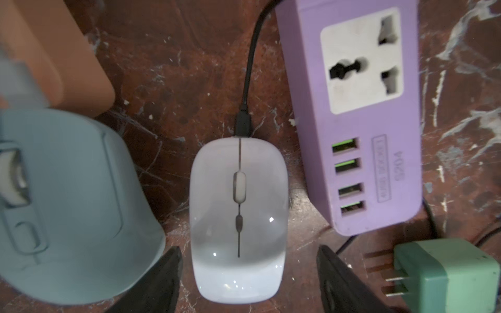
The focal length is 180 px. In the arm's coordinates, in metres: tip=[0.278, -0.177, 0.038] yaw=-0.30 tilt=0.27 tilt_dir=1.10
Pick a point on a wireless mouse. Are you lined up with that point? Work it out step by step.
Wireless mouse: at (238, 216)
Going straight down, the gripper lands at: (248, 249)
Error right in the picture ≈ -0.006 m
Error up in the picture ≈ 0.019 m
Picture right, in the arm's axes = (cos(yaw), sin(yaw)) = (cos(-0.30), sin(-0.30)) = (0.955, -0.296)
Picture up, in the arm's axes = (-sin(yaw), cos(yaw)) = (0.296, 0.955)
Move = error right × picture right + error up × picture up = -0.006 × (0.955, -0.296) + 0.019 × (0.296, 0.955) = (0.000, 0.020) m
Goal = tip + move = (0.278, -0.177) + (0.000, 0.020) = (0.278, -0.157) m
Distance to move = √(0.000² + 0.020²) = 0.02000 m
Lined up (within 0.02 m)? 0.02000 ≥ 0.02, so no
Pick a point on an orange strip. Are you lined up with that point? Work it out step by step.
Orange strip: at (54, 53)
Going straight down, the gripper lands at: (248, 249)
Error right in the picture ≈ -0.083 m
Error up in the picture ≈ 0.094 m
Picture right, in the arm's axes = (cos(yaw), sin(yaw)) = (cos(-0.30), sin(-0.30)) = (0.955, -0.296)
Picture up, in the arm's axes = (-sin(yaw), cos(yaw)) = (0.296, 0.955)
Move = error right × picture right + error up × picture up = -0.083 × (0.955, -0.296) + 0.094 × (0.296, 0.955) = (-0.051, 0.114) m
Goal = tip + move = (0.278, -0.177) + (-0.051, 0.114) = (0.227, -0.063) m
Distance to move = √((-0.051)² + 0.114²) = 0.125 m
Lined up (within 0.02 m)? 0.125 ≥ 0.02, so no
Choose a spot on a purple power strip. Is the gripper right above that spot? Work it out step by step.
Purple power strip: at (352, 122)
Going straight down, the gripper lands at: (248, 249)
Error right in the picture ≈ 0.049 m
Error up in the picture ≈ 0.066 m
Picture right, in the arm's axes = (cos(yaw), sin(yaw)) = (cos(-0.30), sin(-0.30)) = (0.955, -0.296)
Picture up, in the arm's axes = (-sin(yaw), cos(yaw)) = (0.296, 0.955)
Move = error right × picture right + error up × picture up = 0.049 × (0.955, -0.296) + 0.066 × (0.296, 0.955) = (0.066, 0.049) m
Goal = tip + move = (0.278, -0.177) + (0.066, 0.049) = (0.344, -0.128) m
Distance to move = √(0.066² + 0.049²) = 0.082 m
Lined up (within 0.02 m)? 0.082 ≥ 0.02, so no
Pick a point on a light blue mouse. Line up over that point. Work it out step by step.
Light blue mouse: at (67, 203)
Going straight down, the gripper lands at: (248, 249)
Error right in the picture ≈ -0.070 m
Error up in the picture ≈ 0.039 m
Picture right, in the arm's axes = (cos(yaw), sin(yaw)) = (cos(-0.30), sin(-0.30)) = (0.955, -0.296)
Picture up, in the arm's axes = (-sin(yaw), cos(yaw)) = (0.296, 0.955)
Move = error right × picture right + error up × picture up = -0.070 × (0.955, -0.296) + 0.039 × (0.296, 0.955) = (-0.055, 0.058) m
Goal = tip + move = (0.278, -0.177) + (-0.055, 0.058) = (0.223, -0.119) m
Distance to move = √((-0.055)² + 0.058²) = 0.080 m
Lined up to begin with (within 0.02 m)? 0.080 ≥ 0.02, so no
